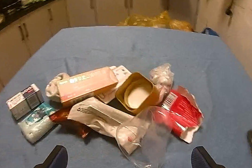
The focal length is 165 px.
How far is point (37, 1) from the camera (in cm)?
114.5
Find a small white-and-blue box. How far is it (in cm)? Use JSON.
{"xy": [24, 100], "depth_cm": 29.0}
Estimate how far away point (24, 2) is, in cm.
115.0
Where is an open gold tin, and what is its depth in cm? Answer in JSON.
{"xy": [137, 94], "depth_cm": 31.8}
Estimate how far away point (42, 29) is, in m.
1.27
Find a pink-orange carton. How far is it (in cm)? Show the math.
Position in the image: (88, 84)
Opposite edges: (59, 96), (113, 72)
Size in the image = √((113 − 59)² + (96 − 72)²) = 59 px
True size ≈ 10.7 cm
Depth = focal length × true size ÷ size in the image = 165 × 10.7 ÷ 59 = 29.9 cm
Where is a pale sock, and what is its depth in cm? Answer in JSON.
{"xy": [53, 87], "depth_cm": 31.1}
